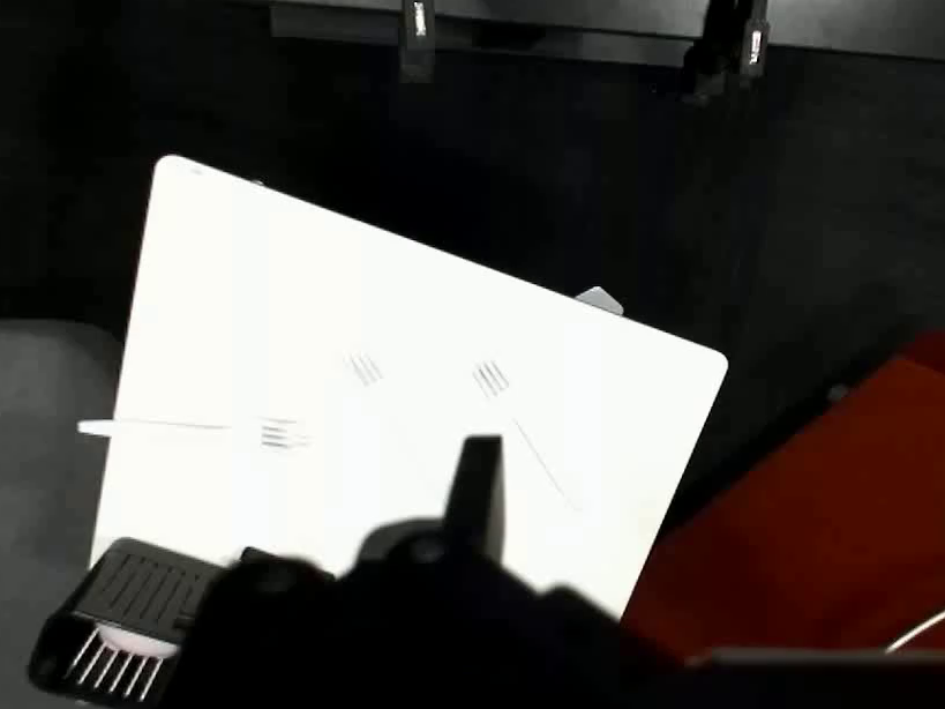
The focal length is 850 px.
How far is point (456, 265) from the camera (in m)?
0.648
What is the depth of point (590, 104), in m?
1.450
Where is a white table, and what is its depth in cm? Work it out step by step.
Position in the image: (219, 301)
Opposite edges: (124, 356), (650, 545)
Span in pixels = sqrt((650 - 124)^2 + (545 - 356)^2) = 559 px
True span: about 44.2 cm
Depth = focal length * true span / span in pixels = 850 * 44.2 / 559 = 67.2 cm
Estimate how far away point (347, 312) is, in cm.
63.8
